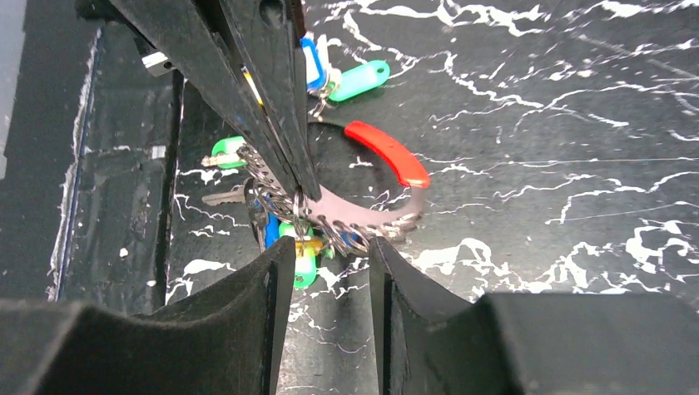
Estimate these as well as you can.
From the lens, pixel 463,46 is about 278 mm away.
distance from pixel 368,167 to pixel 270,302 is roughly 164 mm
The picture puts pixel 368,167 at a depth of 254 mm.
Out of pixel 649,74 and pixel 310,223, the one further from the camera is pixel 649,74.
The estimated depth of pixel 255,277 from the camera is 96 mm.
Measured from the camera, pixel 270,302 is 102 mm away.
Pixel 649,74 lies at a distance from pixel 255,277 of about 326 mm.
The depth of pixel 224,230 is 245 mm.
